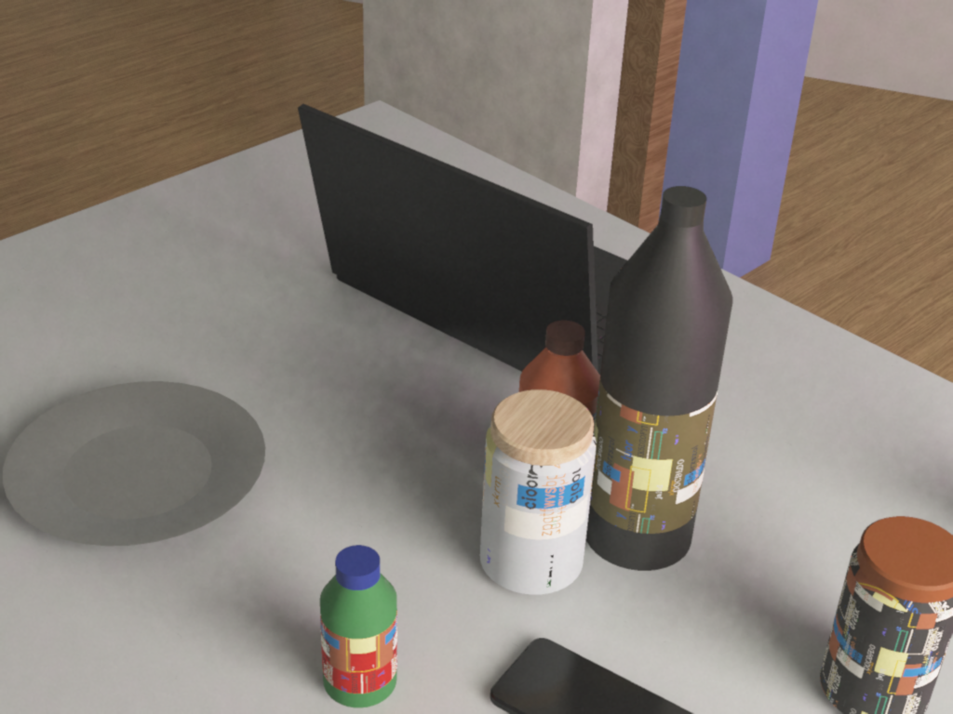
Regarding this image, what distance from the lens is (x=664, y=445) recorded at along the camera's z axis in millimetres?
1010

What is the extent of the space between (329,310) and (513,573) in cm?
42.5

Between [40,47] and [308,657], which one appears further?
[40,47]

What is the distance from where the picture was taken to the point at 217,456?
46.06 inches

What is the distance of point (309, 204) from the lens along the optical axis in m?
1.541

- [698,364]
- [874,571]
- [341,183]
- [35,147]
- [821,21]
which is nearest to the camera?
[874,571]

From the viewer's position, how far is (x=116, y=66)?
377.5 centimetres

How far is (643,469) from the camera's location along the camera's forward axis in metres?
1.024

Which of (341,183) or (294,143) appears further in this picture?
(294,143)

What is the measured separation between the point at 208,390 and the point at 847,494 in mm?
564

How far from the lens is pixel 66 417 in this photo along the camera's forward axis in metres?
1.192

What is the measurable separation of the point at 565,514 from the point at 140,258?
24.92 inches

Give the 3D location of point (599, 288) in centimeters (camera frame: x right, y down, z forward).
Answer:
(12.5, -6.9, 139.7)

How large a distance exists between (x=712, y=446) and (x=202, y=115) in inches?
102.45

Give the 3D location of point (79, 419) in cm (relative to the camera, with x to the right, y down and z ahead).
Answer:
(-34.5, 5.5, 119.4)

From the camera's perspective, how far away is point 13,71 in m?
3.727

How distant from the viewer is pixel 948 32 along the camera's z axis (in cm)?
369.2
